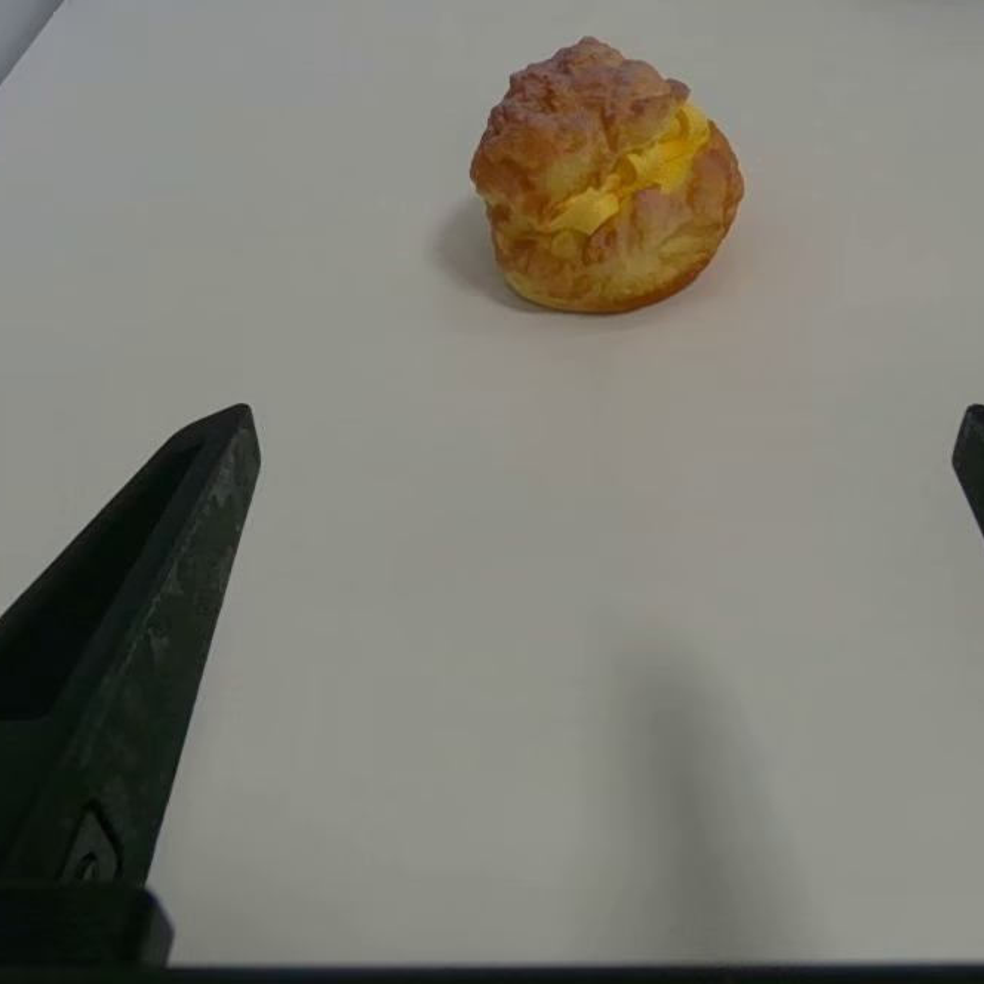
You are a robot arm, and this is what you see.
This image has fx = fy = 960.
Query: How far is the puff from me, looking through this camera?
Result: 25.7 cm
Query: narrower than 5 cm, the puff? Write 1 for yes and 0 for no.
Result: 0
